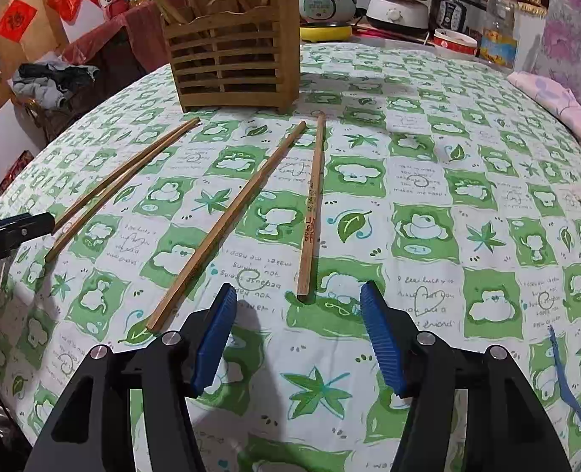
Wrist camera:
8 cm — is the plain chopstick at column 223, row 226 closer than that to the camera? no
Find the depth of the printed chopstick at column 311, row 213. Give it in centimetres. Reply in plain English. The camera sees the printed chopstick at column 311, row 213 at a depth of 15.9 cm.
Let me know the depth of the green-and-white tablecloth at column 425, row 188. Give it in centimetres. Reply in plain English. The camera's distance to the green-and-white tablecloth at column 425, row 188 comes out to 16.7 cm.
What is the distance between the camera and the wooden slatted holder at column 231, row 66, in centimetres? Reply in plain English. Relative to the camera, the wooden slatted holder at column 231, row 66 sits at a depth of 22.5 cm.
